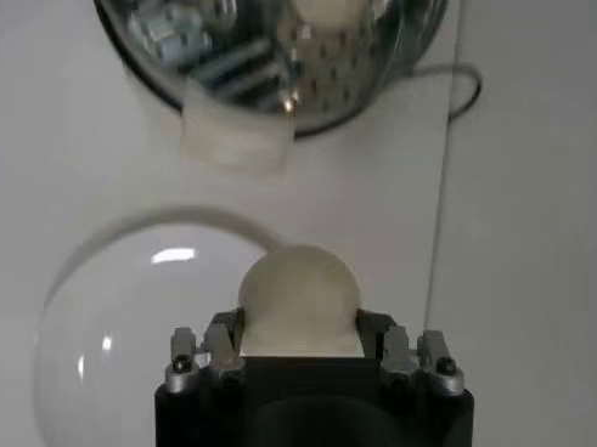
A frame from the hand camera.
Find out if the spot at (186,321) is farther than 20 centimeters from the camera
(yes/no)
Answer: Yes
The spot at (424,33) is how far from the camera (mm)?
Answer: 326 millimeters
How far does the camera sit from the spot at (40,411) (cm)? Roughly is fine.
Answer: 40 centimeters
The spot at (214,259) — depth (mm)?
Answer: 467 millimeters
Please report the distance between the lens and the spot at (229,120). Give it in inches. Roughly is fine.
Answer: 12 inches
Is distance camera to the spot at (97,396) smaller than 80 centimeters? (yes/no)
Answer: Yes
